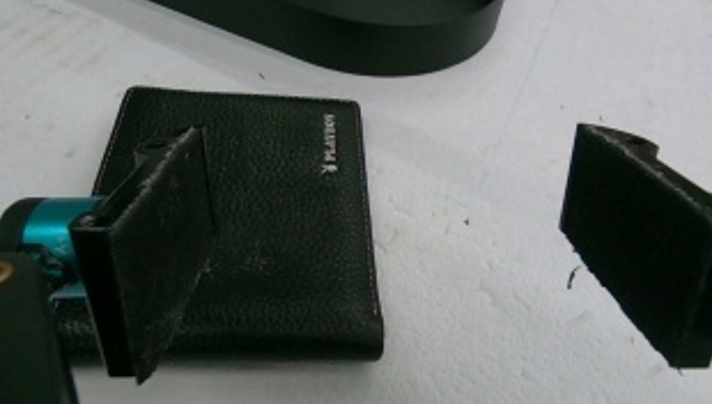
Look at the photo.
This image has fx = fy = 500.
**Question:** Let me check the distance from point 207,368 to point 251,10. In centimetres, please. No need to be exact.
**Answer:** 17 centimetres

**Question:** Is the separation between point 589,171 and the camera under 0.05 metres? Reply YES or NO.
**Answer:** NO

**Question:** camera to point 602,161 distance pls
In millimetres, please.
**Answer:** 99 millimetres

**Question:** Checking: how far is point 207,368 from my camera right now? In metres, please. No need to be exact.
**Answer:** 0.15 metres

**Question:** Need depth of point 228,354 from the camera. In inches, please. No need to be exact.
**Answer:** 6 inches

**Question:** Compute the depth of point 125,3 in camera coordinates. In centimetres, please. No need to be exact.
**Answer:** 26 centimetres

